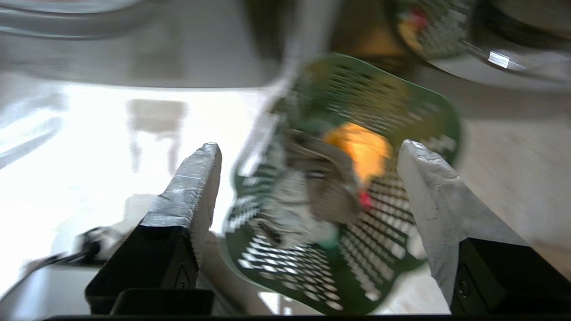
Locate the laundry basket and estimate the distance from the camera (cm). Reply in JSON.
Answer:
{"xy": [401, 112], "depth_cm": 55.0}

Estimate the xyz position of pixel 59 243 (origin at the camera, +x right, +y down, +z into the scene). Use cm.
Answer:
(-58.9, 21.6, 74.2)

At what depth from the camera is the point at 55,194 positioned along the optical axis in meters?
0.747

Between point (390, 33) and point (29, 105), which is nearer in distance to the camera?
point (390, 33)

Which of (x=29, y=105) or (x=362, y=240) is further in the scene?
(x=29, y=105)

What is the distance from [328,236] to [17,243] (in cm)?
80.2

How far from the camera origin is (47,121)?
0.755 metres

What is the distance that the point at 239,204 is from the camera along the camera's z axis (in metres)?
0.474

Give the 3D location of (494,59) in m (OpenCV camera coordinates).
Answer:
(0.268, -0.130, 0.364)

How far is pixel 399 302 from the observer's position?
2.406ft

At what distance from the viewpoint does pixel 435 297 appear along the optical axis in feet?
2.379

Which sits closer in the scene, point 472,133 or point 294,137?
point 294,137

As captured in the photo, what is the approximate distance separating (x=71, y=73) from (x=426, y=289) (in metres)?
1.016

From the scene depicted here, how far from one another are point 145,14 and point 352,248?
580 mm

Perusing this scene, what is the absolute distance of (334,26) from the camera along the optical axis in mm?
396

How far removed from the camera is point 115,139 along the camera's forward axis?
2.468ft

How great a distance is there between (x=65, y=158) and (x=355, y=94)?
75.1 centimetres

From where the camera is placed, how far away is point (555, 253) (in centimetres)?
66.0
